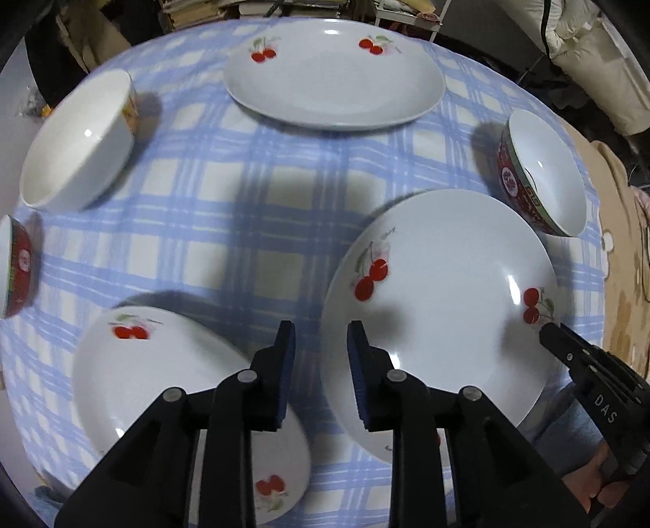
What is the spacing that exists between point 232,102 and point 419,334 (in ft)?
0.738

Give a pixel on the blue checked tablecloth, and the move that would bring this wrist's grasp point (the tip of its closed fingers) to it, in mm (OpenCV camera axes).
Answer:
(252, 195), offset (-45, -80, 25)

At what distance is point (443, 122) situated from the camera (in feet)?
0.579

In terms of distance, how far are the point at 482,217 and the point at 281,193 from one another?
0.139 m

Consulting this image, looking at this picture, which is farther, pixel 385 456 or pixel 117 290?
pixel 117 290

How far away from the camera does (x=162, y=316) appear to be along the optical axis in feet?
0.386

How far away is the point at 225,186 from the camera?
15.5cm

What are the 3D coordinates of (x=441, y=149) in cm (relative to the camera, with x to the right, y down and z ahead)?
(9.6, -9.2, 17.1)

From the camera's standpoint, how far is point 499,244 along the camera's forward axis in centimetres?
15.2

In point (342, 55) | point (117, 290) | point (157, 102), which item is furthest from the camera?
point (342, 55)

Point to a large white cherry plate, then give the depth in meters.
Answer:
[443, 293], 0.156 meters

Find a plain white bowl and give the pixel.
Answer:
(77,142)

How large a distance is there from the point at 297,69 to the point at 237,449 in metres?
0.265

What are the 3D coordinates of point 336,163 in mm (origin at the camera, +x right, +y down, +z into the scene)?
(10, -68, 161)

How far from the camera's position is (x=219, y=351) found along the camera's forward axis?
118 mm

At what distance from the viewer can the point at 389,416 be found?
0.209 feet

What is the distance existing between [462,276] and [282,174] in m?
0.143

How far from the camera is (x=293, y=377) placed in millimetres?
143

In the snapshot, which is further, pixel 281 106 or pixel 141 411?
pixel 281 106

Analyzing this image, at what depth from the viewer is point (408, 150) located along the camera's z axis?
0.547 feet

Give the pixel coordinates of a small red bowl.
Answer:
(16,268)
